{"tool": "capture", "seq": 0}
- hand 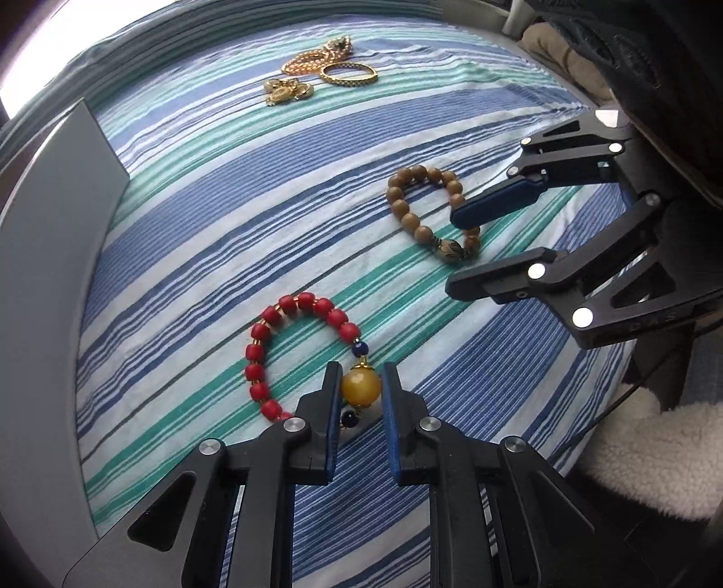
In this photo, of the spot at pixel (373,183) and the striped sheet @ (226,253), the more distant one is the spot at pixel (373,183).
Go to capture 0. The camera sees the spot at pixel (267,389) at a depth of 12.6 cm.
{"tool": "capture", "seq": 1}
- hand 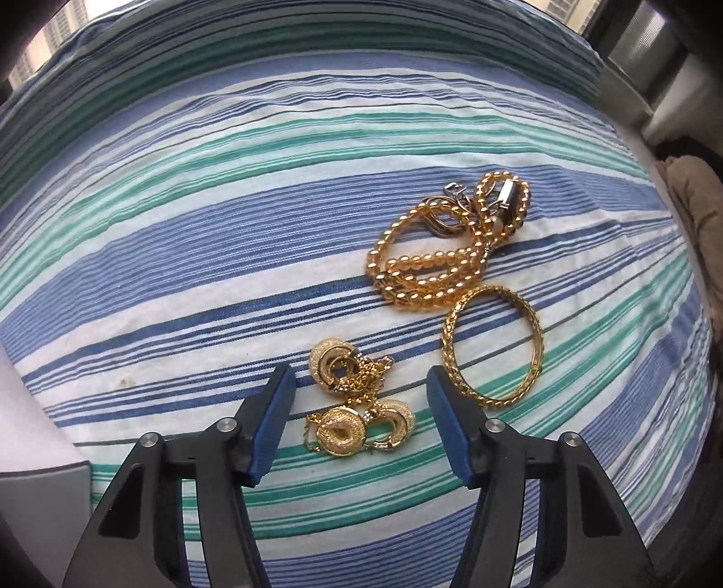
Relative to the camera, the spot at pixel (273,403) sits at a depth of 8.7 cm.
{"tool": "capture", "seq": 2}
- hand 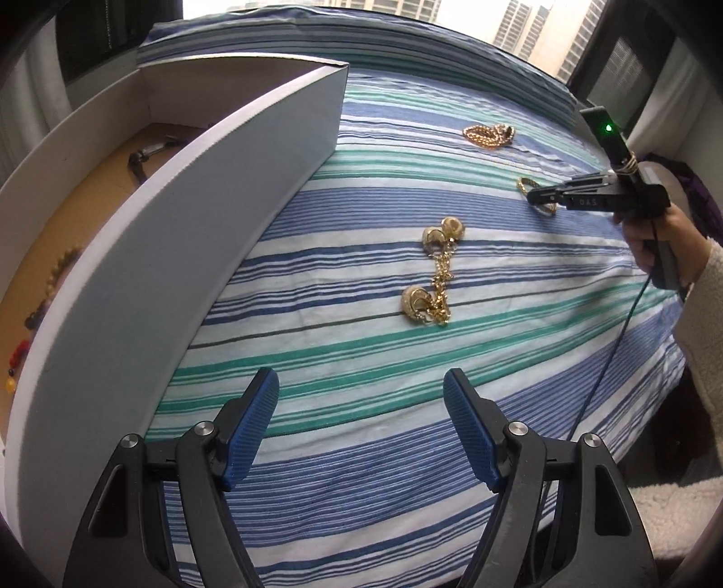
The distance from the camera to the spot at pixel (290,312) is 17.9 cm.
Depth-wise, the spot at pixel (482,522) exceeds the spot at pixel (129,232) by 5.2 cm.
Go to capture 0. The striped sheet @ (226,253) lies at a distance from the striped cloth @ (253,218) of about 3.0 cm.
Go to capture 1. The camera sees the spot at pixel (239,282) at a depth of 13.4 cm.
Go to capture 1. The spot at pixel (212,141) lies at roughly 16.1 cm from the camera.
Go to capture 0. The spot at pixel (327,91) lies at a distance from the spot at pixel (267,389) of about 27.8 cm.
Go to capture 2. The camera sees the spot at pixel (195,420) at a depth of 13.4 cm.
